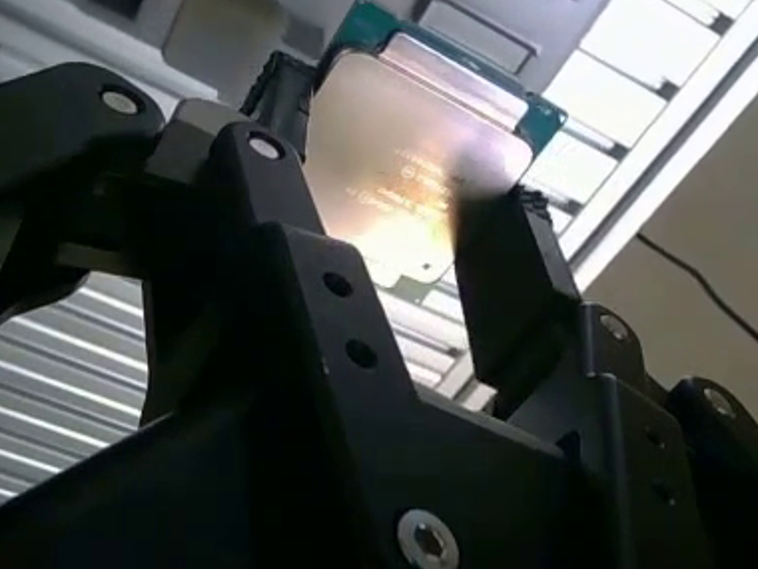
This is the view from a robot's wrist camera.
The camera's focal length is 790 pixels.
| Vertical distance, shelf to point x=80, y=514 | 32 cm |
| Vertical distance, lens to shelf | 36 cm |
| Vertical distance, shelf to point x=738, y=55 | 0 cm |
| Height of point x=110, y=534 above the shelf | 32 cm |
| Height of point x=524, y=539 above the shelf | 31 cm |
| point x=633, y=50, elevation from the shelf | 0 cm |
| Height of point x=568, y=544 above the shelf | 31 cm |
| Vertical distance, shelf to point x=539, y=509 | 31 cm |
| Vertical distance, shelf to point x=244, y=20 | 14 cm |
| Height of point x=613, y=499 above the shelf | 31 cm |
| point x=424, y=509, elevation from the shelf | 32 cm |
